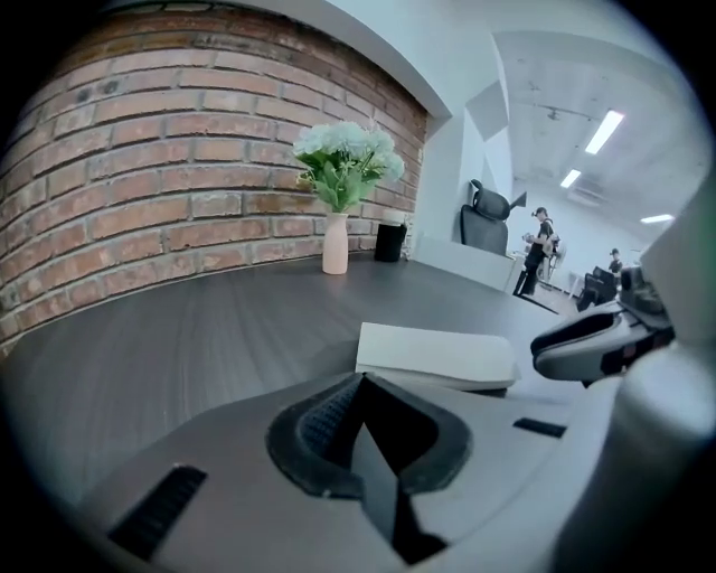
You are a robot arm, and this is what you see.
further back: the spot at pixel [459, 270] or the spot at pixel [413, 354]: The spot at pixel [459, 270].
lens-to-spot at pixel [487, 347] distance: 14.6 cm.
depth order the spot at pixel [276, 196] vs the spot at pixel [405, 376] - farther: The spot at pixel [276, 196].
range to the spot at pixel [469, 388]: 12.1 cm.
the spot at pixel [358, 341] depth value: 18.2 cm.
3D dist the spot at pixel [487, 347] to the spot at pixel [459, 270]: 42.5 cm.
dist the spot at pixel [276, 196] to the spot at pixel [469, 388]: 48.4 cm.
